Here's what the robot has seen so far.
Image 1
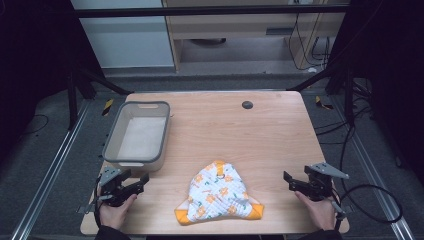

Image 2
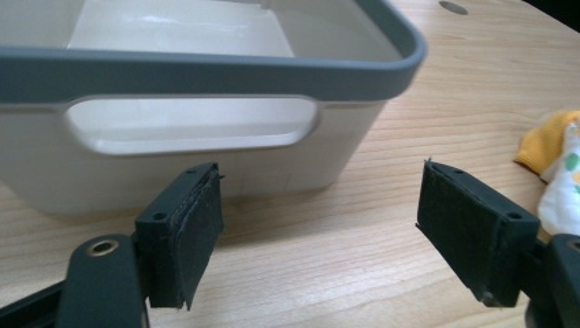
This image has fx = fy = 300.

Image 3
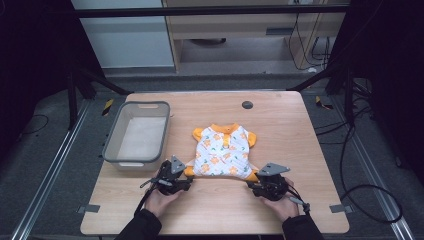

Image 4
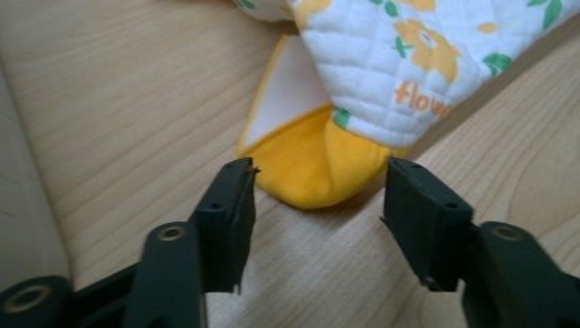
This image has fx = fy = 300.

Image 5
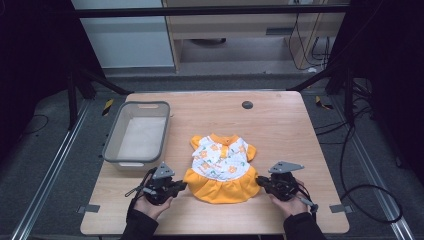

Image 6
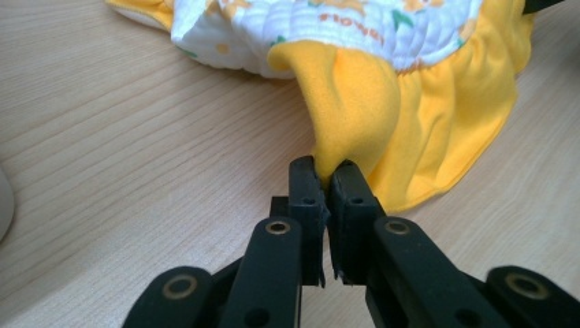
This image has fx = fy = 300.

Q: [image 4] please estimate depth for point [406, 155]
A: 12.5 centimeters
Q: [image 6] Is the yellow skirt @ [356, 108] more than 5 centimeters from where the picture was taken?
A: yes
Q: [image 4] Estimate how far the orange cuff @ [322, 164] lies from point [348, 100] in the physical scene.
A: 2.3 centimeters
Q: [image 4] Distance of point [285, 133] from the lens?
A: 10.7 centimeters
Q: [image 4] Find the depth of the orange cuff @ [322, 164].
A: 9.8 centimeters
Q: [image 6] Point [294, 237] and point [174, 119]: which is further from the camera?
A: point [174, 119]
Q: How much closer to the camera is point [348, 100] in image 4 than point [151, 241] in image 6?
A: 5.1 centimeters
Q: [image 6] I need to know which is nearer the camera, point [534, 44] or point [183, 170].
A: point [183, 170]
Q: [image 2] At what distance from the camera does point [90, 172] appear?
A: 11.9 centimeters
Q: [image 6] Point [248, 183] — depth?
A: 16.0 centimeters
